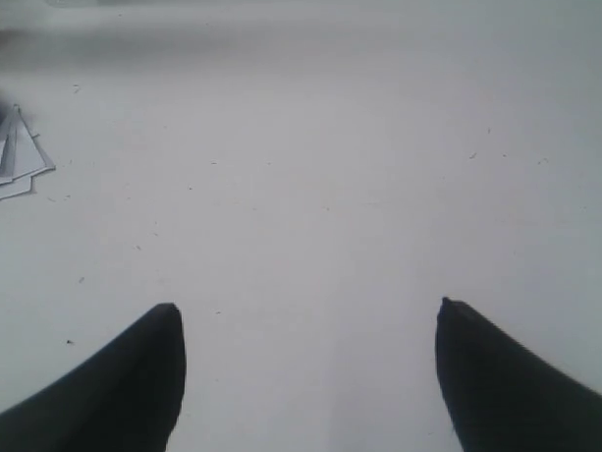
Point (x=584, y=42) and point (x=322, y=192): distance in cm?
35.0 cm
How far is it from point (x=232, y=242) over to point (x=350, y=268) in cm?
7.9 cm
Which object, point (x=477, y=370) or point (x=322, y=192), has more distance to the camera?
Point (x=322, y=192)
Where along the depth axis is point (x=232, y=242), counting from the camera in cm?
31.6 cm
